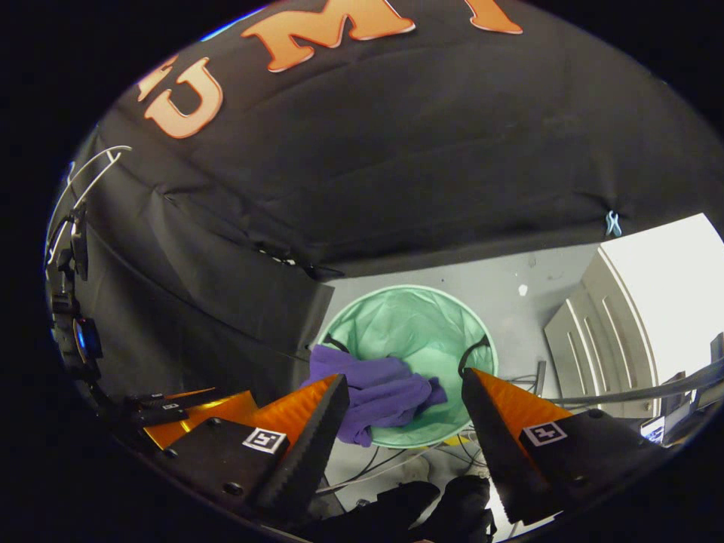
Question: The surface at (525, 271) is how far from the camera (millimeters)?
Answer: 900 mm

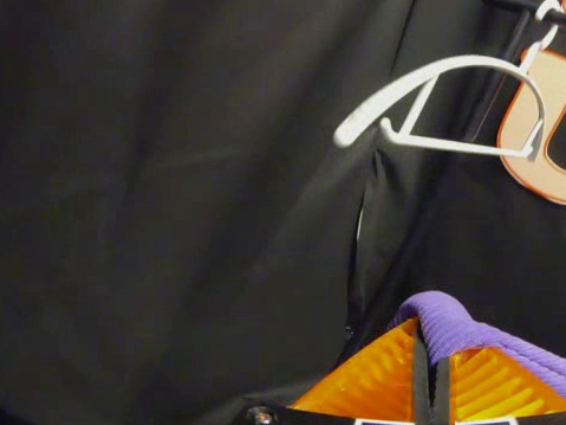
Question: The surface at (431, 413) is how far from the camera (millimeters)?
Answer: 82 mm

